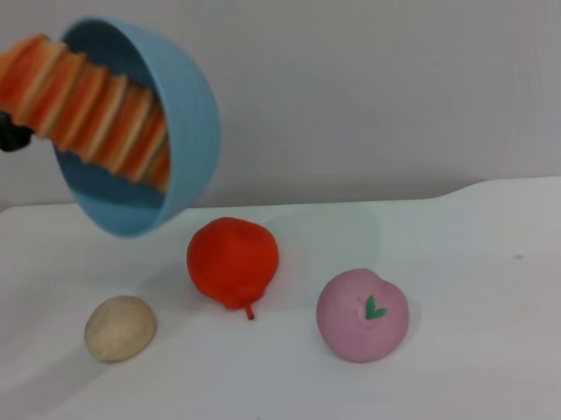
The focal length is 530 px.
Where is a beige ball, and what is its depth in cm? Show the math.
Pixel: (121, 324)
Edges: (97, 307), (141, 350)
Size in the image = √((141 − 97)² + (350 − 307)²) = 62 px
Actual size ≈ 5.5 cm
Depth = focal length × actual size / size in the image = 530 × 5.5 / 62 = 47.0 cm
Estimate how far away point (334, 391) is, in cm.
37.5
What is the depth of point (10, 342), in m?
0.571
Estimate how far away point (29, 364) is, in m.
0.527
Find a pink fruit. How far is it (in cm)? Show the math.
Pixel: (363, 310)
Edges: (322, 293), (400, 341)
Size in the image = √((400 − 322)² + (341 − 293)²) = 92 px
Actual size ≈ 6.5 cm
Depth = focal length × actual size / size in the image = 530 × 6.5 / 92 = 37.4 cm
